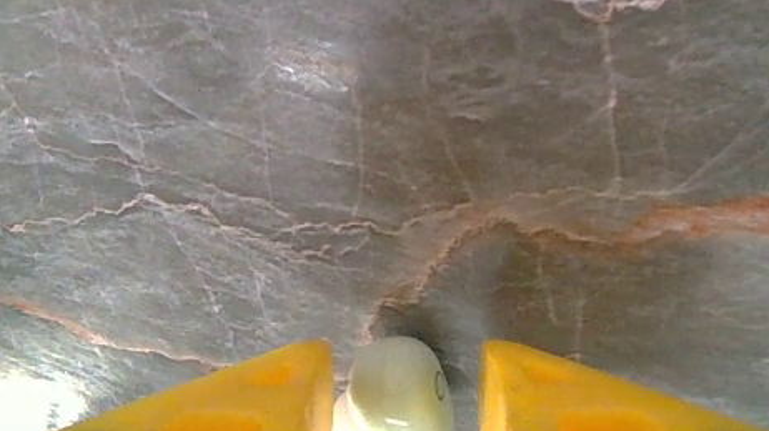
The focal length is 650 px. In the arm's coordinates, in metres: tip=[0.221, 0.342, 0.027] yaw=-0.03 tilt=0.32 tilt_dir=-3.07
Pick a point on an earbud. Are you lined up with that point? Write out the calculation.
Earbud: at (391, 421)
Spot straight below the gripper: (407, 370)
Error right in the image: about -0.001 m
Error up in the image: about -0.005 m
Image right, in the arm's axes = (cos(yaw), sin(yaw)) = (cos(-0.03), sin(-0.03)) = (1.000, -0.030)
Image up, in the arm's axes = (-sin(yaw), cos(yaw)) = (0.030, 1.000)
Move = error right * image right + error up * image up = -0.001 * (1.000, -0.030) + (-0.005) * (0.030, 1.000) = (-0.001, -0.005) m
Goal = tip + move = (0.221, 0.342) + (-0.001, -0.005) = (0.220, 0.337) m
Length of the move = sqrt((-0.001)^2 + (-0.005)^2) = 0.005 m
Lined up (within 0.02 m)? 0.005 < 0.02, so yes
